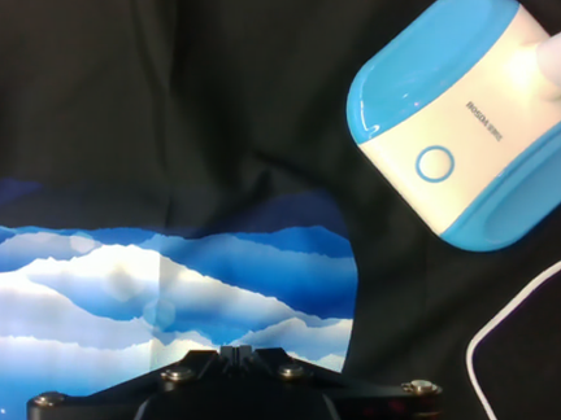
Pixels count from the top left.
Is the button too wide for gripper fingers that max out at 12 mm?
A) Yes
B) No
A) Yes
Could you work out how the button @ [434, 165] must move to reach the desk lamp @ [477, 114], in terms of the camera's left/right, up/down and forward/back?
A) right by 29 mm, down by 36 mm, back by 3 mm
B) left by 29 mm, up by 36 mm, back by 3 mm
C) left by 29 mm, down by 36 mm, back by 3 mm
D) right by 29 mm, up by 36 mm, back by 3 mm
D) right by 29 mm, up by 36 mm, back by 3 mm
